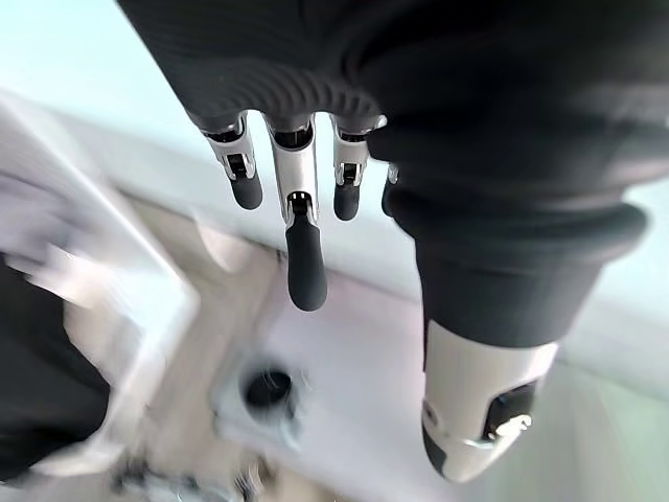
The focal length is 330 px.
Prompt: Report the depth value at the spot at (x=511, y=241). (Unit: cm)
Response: 6.3 cm.

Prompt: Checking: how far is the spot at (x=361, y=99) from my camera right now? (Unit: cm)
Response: 7.5 cm.

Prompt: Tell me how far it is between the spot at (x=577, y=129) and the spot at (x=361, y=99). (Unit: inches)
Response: 1.7 in.

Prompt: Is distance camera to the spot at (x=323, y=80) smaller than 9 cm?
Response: Yes.

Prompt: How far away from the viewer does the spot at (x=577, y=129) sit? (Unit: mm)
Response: 50 mm.

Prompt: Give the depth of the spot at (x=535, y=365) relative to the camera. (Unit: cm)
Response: 8.6 cm.

